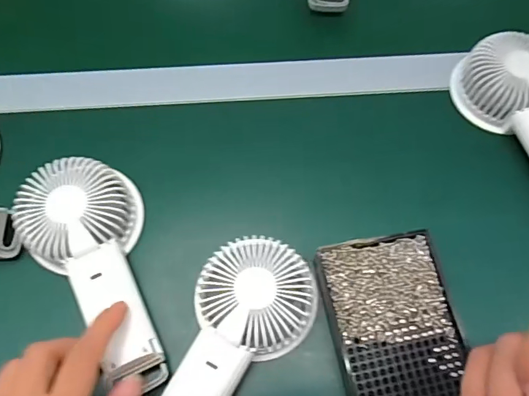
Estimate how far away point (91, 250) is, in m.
0.316
